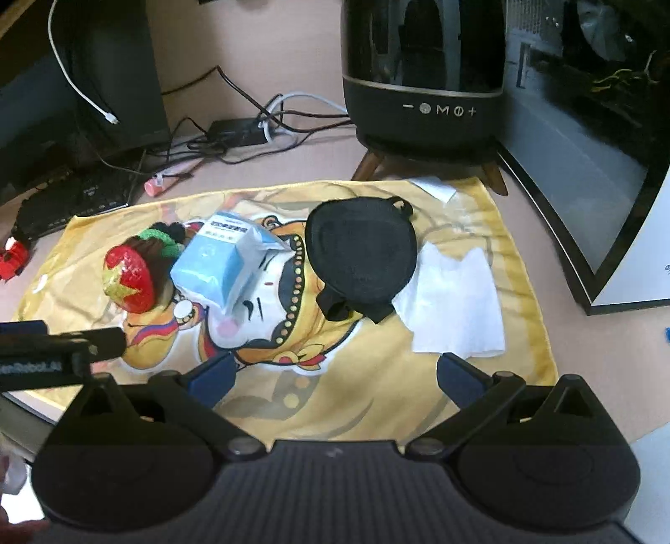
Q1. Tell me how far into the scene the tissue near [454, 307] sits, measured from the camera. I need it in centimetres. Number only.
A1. 25.6

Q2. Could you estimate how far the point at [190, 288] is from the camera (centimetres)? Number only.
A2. 26.7

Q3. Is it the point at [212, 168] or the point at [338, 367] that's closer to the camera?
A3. point at [338, 367]

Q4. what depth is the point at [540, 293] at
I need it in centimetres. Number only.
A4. 27.6

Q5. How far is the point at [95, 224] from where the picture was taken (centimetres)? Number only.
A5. 42.4

